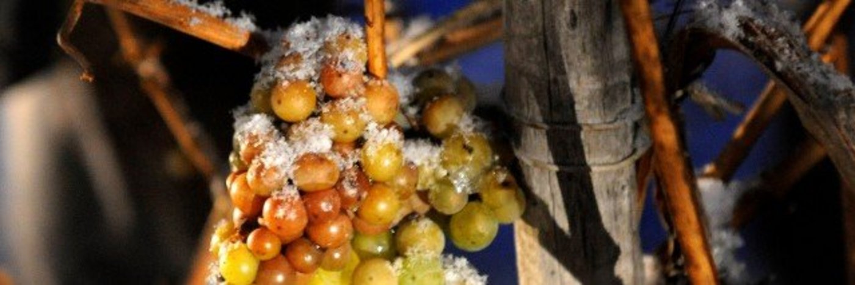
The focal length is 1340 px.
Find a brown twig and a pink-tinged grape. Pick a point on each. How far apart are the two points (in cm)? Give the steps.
Brown twig: at (463, 42), depth: about 44.3 cm
Pink-tinged grape: at (502, 195), depth: about 33.7 cm
Offset across the image: about 4.7 cm
Depth offset = 44.3 - 33.7 = 10.6 cm
Straight-line distance = sqrt(offset across the image^2 + depth offset^2) = sqrt(4.7^2 + 10.6^2) = 11.6 cm
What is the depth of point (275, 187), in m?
0.311
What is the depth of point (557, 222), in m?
0.342
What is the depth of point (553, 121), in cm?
33.0
